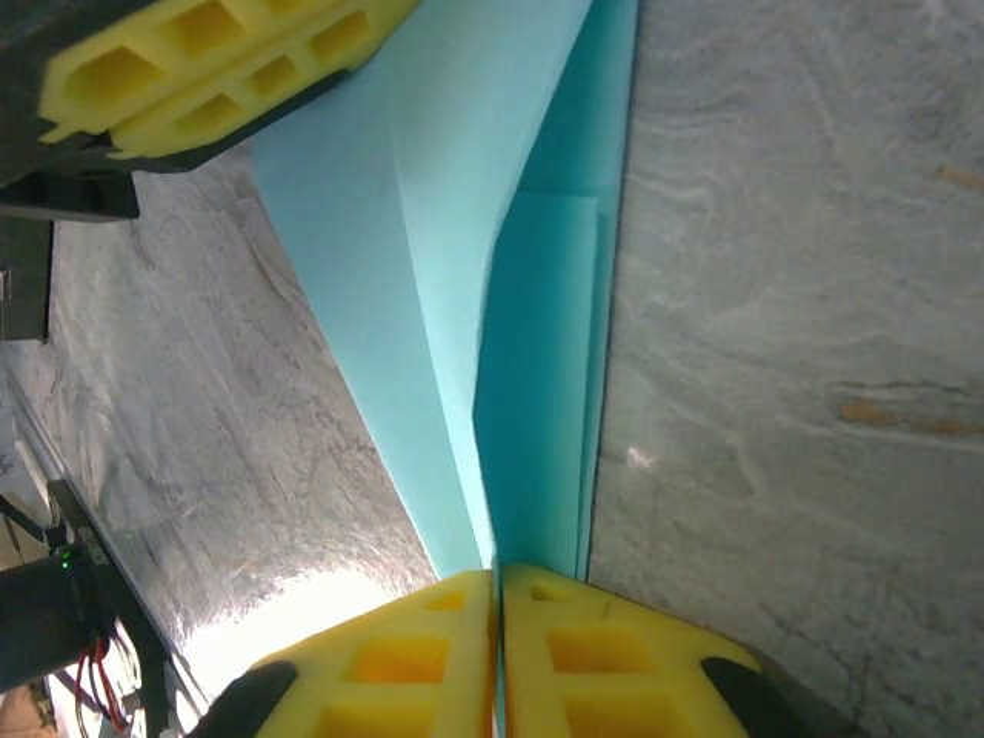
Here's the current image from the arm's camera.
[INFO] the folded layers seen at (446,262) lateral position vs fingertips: left: 0.008 m
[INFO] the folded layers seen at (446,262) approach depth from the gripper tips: 0.022 m
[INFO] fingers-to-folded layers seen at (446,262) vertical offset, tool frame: up: 0.047 m
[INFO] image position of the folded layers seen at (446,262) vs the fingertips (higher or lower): higher
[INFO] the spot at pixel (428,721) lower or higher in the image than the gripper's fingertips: lower
